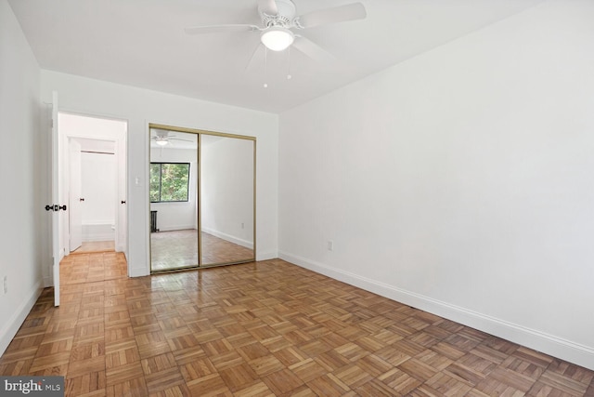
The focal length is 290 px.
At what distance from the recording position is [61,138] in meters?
4.55

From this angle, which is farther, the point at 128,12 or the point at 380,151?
the point at 380,151

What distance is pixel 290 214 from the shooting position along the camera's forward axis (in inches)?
177

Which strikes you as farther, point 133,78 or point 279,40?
point 133,78

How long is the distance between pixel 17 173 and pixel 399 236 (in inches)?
131

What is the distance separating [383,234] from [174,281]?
251 centimetres

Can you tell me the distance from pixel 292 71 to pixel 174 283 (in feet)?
9.05

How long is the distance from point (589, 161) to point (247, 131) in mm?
3833

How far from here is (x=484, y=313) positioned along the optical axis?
229 centimetres

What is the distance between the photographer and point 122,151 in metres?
4.65

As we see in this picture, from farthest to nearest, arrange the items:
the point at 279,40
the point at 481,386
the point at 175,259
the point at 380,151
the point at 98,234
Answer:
the point at 98,234 → the point at 175,259 → the point at 380,151 → the point at 279,40 → the point at 481,386

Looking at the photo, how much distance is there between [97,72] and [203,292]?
2634 millimetres

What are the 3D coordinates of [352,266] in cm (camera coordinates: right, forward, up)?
(65, 342, -80)

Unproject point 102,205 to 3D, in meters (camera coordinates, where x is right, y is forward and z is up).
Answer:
(-4.18, 6.21, -0.16)

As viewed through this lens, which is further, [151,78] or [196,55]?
[151,78]

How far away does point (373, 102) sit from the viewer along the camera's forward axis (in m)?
3.18

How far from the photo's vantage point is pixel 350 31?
2.28 meters

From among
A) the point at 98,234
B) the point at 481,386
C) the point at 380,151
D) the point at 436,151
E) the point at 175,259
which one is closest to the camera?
the point at 481,386

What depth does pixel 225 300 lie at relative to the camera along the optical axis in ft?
9.41

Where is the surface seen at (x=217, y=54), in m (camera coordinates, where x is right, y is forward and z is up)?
(-0.73, 2.67, 1.33)

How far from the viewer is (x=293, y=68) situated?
2967mm

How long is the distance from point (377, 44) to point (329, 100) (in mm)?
1294

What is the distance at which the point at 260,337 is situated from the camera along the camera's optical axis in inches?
84.9
